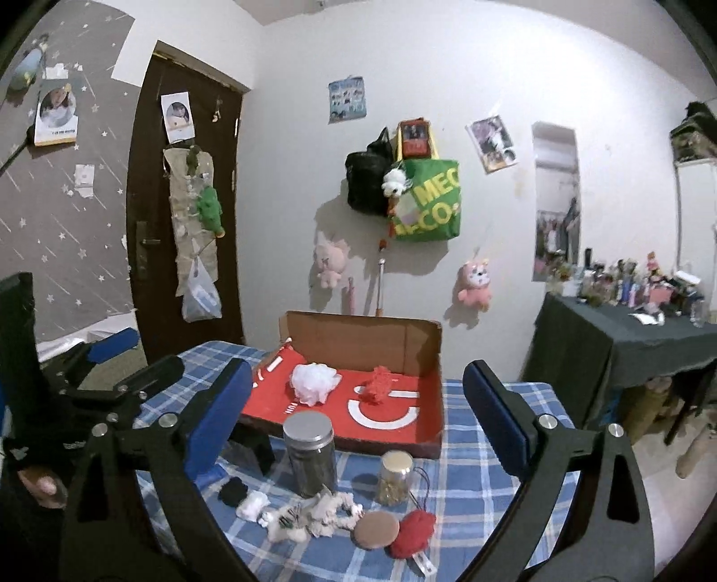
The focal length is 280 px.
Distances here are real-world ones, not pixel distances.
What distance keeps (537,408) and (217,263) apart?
160.6cm

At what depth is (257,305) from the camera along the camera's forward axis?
1724 mm

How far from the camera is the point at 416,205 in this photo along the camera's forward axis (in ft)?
3.79

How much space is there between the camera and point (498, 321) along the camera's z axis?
1.35m

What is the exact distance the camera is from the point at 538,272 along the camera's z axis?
1.24 meters

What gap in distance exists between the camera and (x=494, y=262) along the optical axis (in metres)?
1.30

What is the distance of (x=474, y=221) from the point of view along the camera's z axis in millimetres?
1286

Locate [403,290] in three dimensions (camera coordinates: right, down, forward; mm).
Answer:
(253, 25, 1458)

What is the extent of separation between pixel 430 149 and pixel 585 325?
1.02 metres

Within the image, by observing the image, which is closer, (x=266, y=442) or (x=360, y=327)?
(x=266, y=442)

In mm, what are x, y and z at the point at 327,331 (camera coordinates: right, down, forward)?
(-66, 105, 632)

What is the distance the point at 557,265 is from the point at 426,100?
44.55 inches

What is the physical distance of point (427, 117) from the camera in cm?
122.8

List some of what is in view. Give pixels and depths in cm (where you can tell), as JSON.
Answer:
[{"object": "white wad", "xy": [251, 506], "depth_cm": 24.5}, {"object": "white mesh puff", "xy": [314, 381]}, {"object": "tall grey-lidded jar", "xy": [311, 456], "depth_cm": 26.2}, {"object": "red floor", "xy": [430, 430]}, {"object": "red yarn ball", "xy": [413, 532]}]

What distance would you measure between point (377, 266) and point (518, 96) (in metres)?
1.29

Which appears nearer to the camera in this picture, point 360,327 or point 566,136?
point 360,327

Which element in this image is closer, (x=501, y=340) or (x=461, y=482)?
(x=461, y=482)

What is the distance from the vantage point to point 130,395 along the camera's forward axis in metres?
0.11
